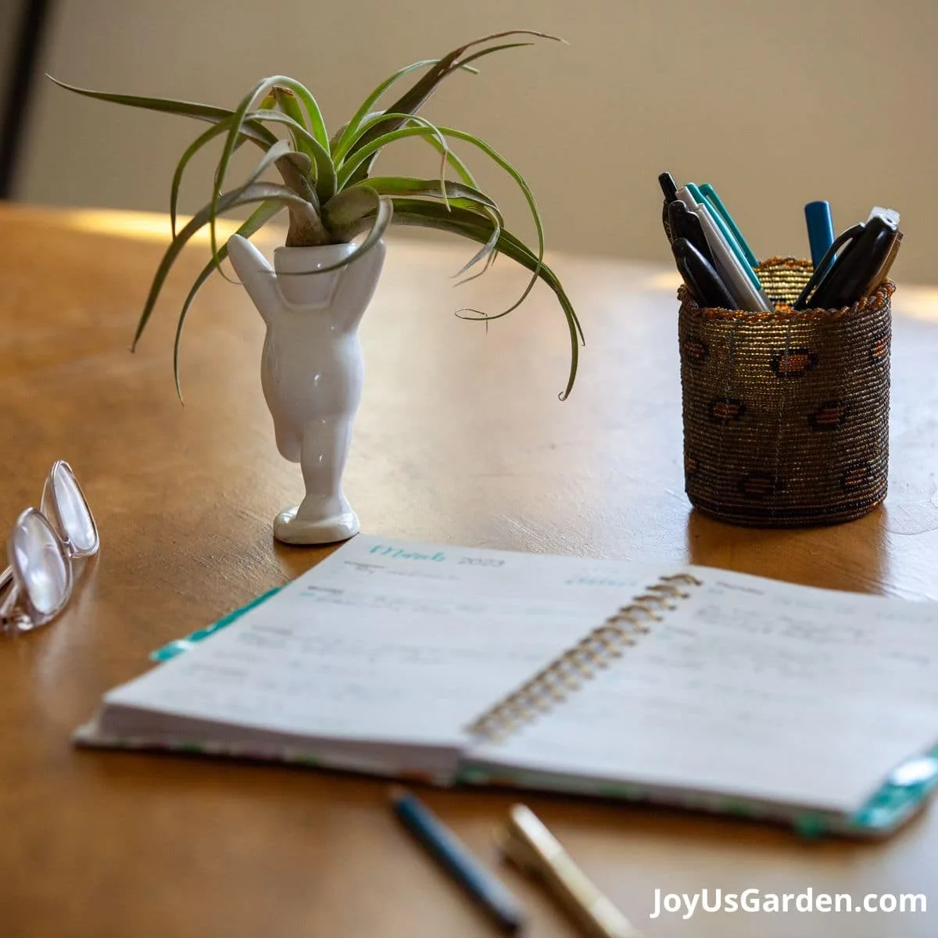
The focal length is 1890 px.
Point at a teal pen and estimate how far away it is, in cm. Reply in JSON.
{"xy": [459, 862], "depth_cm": 58.7}
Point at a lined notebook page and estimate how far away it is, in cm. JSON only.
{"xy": [386, 643], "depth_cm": 69.3}
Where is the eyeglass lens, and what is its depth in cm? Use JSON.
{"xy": [39, 563], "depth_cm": 75.8}
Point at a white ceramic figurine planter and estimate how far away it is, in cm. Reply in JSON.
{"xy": [313, 370], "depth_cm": 79.5}
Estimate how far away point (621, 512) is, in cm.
85.7
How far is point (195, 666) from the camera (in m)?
0.676
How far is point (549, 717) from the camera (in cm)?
64.0
